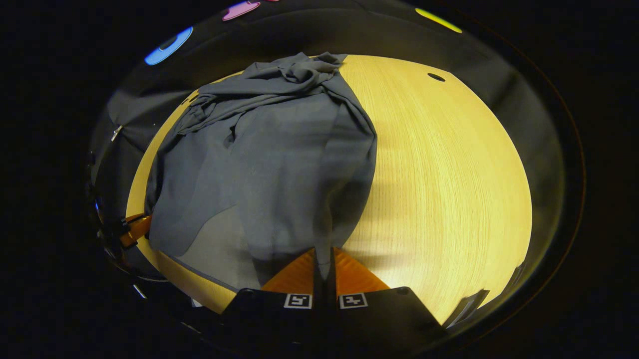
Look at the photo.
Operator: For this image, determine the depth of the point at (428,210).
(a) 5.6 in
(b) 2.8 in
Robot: a
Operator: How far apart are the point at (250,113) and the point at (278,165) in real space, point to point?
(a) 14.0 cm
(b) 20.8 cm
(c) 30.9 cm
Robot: a
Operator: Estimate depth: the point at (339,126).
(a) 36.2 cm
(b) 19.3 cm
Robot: b
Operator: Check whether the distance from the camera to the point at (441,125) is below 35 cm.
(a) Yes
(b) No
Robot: a
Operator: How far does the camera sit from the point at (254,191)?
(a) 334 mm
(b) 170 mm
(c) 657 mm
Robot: b
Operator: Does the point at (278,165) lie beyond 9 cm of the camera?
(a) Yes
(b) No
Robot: a
